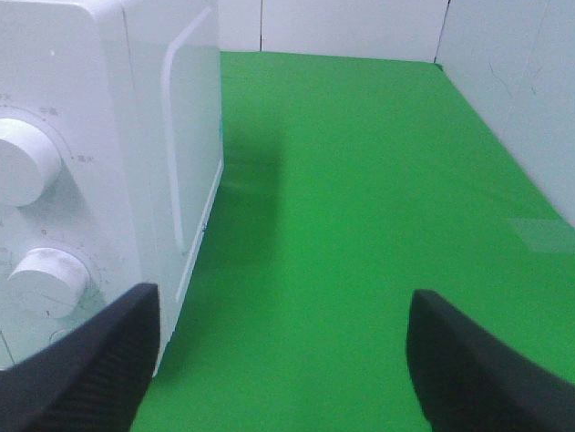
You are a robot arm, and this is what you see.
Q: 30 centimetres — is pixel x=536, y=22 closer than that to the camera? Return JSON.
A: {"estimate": false}
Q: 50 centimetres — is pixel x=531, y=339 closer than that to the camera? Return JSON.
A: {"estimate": true}
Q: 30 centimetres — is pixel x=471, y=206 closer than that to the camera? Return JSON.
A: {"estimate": false}
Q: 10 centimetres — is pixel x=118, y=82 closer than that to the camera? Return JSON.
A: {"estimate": false}
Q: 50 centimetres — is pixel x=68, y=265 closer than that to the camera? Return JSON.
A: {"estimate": true}
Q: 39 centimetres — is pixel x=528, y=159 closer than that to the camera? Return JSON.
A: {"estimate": false}
